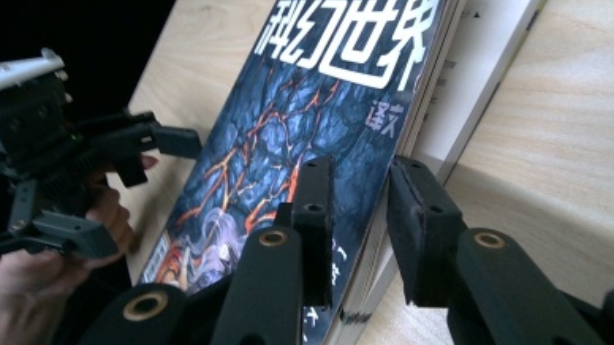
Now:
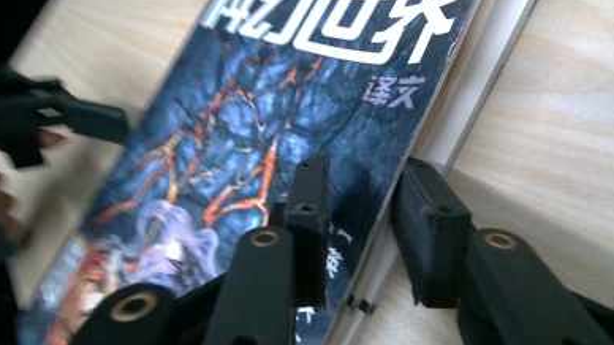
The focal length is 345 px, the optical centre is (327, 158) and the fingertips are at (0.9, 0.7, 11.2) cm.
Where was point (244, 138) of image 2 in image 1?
[277, 156]
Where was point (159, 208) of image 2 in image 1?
[216, 214]
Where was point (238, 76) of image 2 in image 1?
[276, 99]
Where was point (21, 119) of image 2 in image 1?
[127, 147]
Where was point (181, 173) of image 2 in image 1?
[232, 185]
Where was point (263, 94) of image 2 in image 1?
[293, 115]
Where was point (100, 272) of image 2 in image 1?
[177, 265]
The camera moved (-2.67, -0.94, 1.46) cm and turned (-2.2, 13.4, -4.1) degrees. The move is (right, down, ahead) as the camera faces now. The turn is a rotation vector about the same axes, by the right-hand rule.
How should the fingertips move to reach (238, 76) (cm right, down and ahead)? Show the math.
Same point in image 1: (276, 99)
Lens distortion: small
Corrected for the turn = (276, 99) rotated by (2.2, -13.4, 4.1) degrees = (194, 74)
Disparity in x = 194 - 238 = -44 px
Pixels from centre = 194 - 327 = -133 px
Depth = (focal length · move right - pixels from centre · move ahead) / disparity = (345 · (-2.67) - (-133) · 1.46) / (-44) = (-921.15 - (-194.18)) / (-44) = -726.97 / (-44) = 16.5 cm
Right of the camera = (x - centre x) · depth / focal length = (238 - 327) · 16.5 / 345 = -4.3 cm
Down from the camera = (y - centre y) · depth / focal length = (76 - 158) · 16.5 / 345 = -3.9 cm
Offset = (right, down, depth) - fingertips = (-4.3, -3.9, 16.5) - (0.9, 0.7, 11.2) = (-5.2, -4.6, 5.3) cm
Between the fingers? no
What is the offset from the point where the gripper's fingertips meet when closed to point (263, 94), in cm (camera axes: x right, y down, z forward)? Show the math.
Same point in image 1: (293, 115)
Lens distortion: small
Corrected for the turn = (293, 115) rotated by (2.2, -13.4, 4.1) degrees = (212, 93)
Disparity in x = 212 - 263 = -51 px
Pixels from centre = 212 - 327 = -115 px
Depth = (focal length · move right - pixels from centre · move ahead) / disparity = (345 · (-2.67) - (-115) · 1.46) / (-51) = (-921.15 - (-167.9)) / (-51) = -753.25 / (-51) = 14.8 cm
Right of the camera = (x - centre x) · depth / focal length = (263 - 327) · 14.8 / 345 = -2.7 cm
Down from the camera = (y - centre y) · depth / focal length = (94 - 158) · 14.8 / 345 = -2.7 cm
Offset = (right, down, depth) - fingertips = (-2.7, -2.7, 14.8) - (0.9, 0.7, 11.2) = (-3.6, -3.4, 3.6) cm
Between the fingers? no
